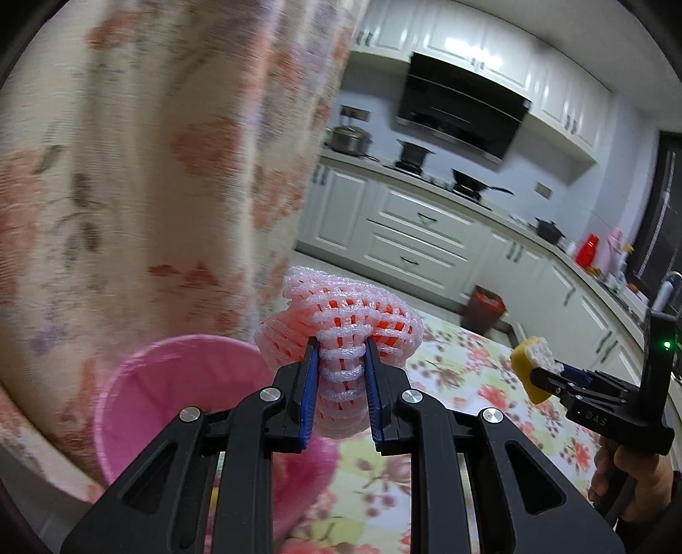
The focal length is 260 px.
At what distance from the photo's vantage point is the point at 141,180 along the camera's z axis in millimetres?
181

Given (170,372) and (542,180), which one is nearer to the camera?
(170,372)

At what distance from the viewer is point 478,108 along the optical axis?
139.2cm

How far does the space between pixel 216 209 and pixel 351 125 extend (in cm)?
207.0

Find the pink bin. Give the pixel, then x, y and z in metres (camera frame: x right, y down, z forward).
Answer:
(171, 392), at (-0.228, 0.147, 0.273)

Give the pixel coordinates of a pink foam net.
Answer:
(341, 324)

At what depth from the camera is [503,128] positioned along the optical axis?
141.5cm

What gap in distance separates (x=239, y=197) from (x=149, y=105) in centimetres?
15.7

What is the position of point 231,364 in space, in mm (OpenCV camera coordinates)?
(-139, 103, 297)

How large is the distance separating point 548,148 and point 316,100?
2232 millimetres

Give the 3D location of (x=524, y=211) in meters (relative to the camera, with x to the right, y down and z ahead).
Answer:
(1.550, -0.601, 1.786)

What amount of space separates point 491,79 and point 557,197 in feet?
3.791

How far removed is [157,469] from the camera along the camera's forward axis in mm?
42

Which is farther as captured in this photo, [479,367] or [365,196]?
[365,196]

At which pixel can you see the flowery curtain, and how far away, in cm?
[149,171], 18.5 cm

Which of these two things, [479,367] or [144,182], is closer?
[144,182]

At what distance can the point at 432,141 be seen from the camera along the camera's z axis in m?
1.802

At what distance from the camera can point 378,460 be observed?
0.271 m

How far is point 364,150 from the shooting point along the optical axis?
1720 millimetres

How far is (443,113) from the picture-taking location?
5.082ft
